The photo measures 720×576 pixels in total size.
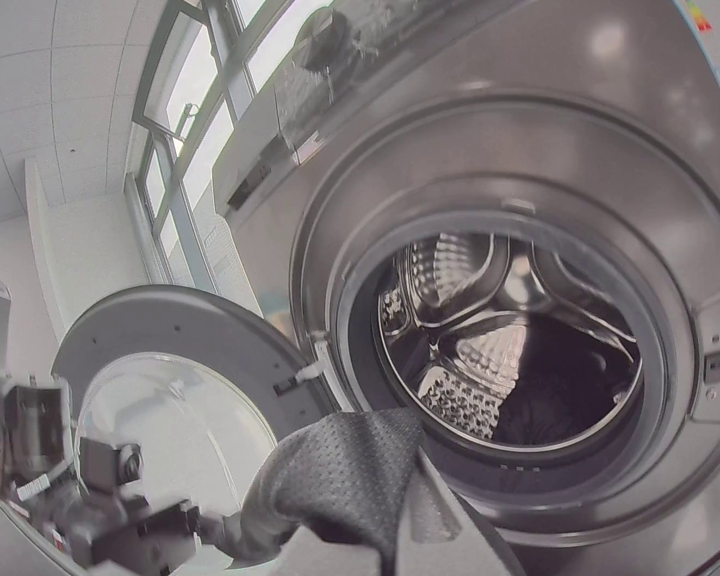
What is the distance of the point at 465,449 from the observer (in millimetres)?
324

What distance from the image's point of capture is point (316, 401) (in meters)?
0.34

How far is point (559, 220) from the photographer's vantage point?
0.476 feet

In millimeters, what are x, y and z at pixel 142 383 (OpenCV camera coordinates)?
(-270, 118, 291)

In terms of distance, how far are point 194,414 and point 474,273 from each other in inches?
18.61

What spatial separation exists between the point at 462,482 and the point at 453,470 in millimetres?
20

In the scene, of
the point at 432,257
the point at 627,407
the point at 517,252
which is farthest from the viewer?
the point at 432,257

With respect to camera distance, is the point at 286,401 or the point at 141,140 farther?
the point at 141,140

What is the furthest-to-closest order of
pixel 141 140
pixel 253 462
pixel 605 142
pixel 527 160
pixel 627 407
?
1. pixel 141 140
2. pixel 253 462
3. pixel 627 407
4. pixel 527 160
5. pixel 605 142

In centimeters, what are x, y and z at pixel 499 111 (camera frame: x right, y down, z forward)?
(8.4, -10.8, 14.3)

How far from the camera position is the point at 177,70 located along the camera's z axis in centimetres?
174.5

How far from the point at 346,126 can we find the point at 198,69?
7.558 ft

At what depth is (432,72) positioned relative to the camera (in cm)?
15.5

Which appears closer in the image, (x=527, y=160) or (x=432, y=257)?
(x=527, y=160)

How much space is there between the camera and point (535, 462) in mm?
260

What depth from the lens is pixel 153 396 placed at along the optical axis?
0.943ft

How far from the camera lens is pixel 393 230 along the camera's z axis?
0.738ft

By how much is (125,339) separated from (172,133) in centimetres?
270.1

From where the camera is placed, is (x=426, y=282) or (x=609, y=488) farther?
(x=426, y=282)

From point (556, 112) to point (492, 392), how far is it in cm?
51.0

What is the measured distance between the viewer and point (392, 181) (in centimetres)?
21.5

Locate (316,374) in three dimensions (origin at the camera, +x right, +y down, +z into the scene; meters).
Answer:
(-0.055, 0.109, 0.349)

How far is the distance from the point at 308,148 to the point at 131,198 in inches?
162.67
